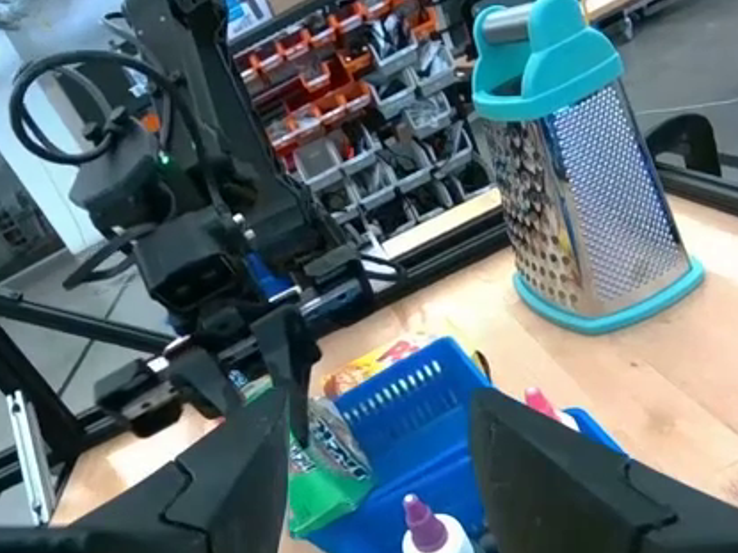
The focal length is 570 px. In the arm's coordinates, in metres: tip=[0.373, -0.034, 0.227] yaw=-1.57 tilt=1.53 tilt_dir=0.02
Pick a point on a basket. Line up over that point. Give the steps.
Basket: pixel (408, 408)
Spot straight below the gripper: below the picture
Gap right in the picture ≈ -0.028 m
Gap up in the picture ≈ 0.272 m
Picture right, in the arm's axes = (cos(yaw), sin(yaw)) = (cos(-1.57), sin(-1.57)) = (0.001, -1.000)
Picture up, in the arm's axes = (-sin(yaw), cos(yaw)) = (1.000, 0.001)
Move = gap right × picture right + gap up × picture up = -0.028 × (0.001, -1.000) + 0.272 × (1.000, 0.001) = (0.272, 0.028) m
Target = tip + move = (0.373, -0.034) + (0.272, 0.028) = (0.645, -0.006) m
Length of the move = √(0.272² + 0.028²) = 0.273 m
Already lined up (within 0.02 m)? 0.273 ≥ 0.02, so no
